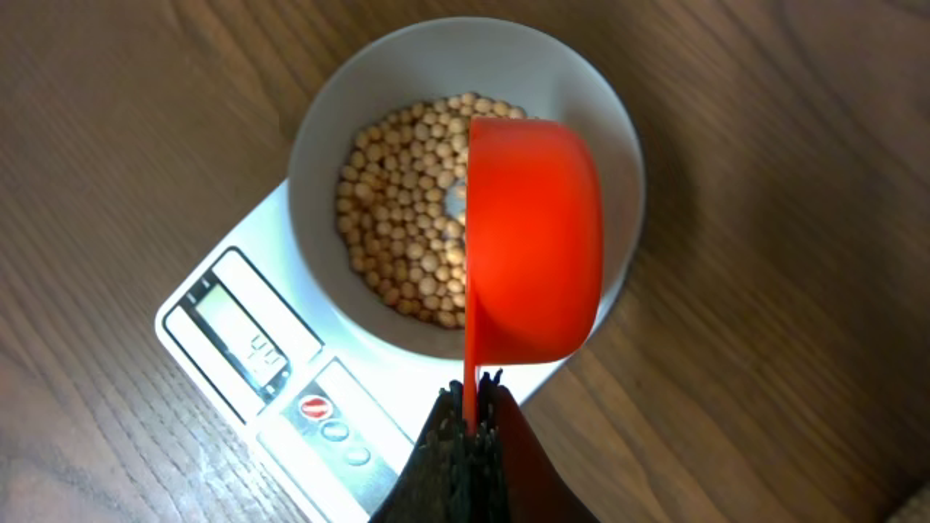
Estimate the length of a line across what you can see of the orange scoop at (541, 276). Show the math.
Physical size ~ 2.9 cm
Edge pixels: (468, 275), (600, 277)
Apparent size = sqrt((600 - 468)**2 + (277 - 275)**2) = 132 px
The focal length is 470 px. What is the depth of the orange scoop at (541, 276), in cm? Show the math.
Distance = focal length * physical size / apparent size = 470 * 2.9 / 132 = 10.3 cm
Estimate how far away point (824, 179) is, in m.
0.23
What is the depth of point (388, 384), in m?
0.21
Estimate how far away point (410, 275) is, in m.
0.18
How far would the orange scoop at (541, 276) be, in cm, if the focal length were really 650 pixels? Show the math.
Distance = focal length * physical size / apparent size = 650 * 2.9 / 132 = 14.3 cm
